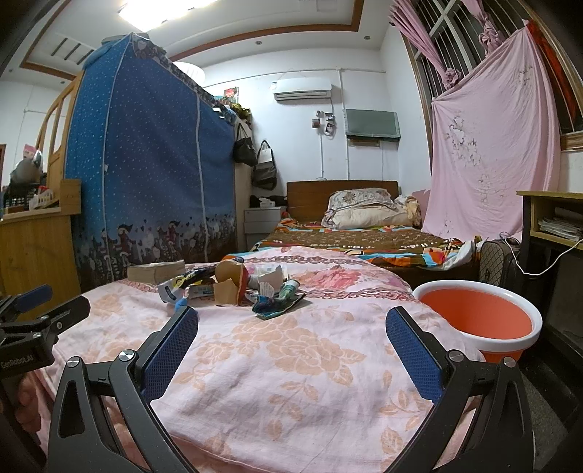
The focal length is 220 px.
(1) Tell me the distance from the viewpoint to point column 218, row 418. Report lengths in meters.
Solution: 0.106 m
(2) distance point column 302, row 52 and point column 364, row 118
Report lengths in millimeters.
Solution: 1459 mm
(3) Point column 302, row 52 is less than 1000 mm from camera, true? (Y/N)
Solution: N
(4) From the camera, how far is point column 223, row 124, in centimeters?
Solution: 175.8 cm
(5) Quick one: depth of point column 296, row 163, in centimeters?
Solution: 276.4 cm
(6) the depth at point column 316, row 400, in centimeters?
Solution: 12.4 cm
